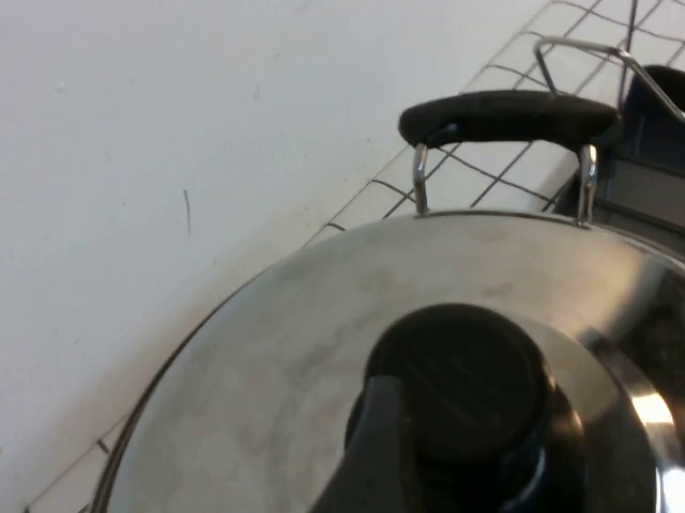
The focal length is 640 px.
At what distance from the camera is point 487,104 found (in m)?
0.28

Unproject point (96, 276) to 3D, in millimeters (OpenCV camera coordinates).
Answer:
(-128, 6, 344)

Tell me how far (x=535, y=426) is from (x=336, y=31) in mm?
349

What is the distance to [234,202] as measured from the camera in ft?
1.31

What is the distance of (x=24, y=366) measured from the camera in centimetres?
33.5

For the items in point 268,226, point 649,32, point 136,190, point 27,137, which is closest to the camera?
point 27,137

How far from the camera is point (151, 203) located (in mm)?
351

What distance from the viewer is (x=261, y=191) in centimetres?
41.2

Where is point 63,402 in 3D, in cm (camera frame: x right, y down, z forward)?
(-15.4, 7.7, 36.5)

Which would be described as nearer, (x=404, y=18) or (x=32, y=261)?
(x=32, y=261)

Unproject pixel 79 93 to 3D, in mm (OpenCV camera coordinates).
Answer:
(-118, -78, 296)

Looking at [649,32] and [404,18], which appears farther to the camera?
[649,32]

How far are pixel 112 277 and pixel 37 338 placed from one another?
0.05 metres

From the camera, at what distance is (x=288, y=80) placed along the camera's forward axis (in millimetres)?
391

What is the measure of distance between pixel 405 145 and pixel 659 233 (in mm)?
197

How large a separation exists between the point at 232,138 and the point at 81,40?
10.6 centimetres

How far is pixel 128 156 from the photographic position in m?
0.33

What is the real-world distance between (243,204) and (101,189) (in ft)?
0.33

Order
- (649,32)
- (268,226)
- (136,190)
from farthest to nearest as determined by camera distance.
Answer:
1. (649,32)
2. (268,226)
3. (136,190)

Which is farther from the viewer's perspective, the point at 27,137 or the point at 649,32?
the point at 649,32

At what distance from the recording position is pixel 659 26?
57.2cm

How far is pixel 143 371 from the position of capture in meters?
0.40

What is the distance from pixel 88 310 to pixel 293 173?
0.16 metres
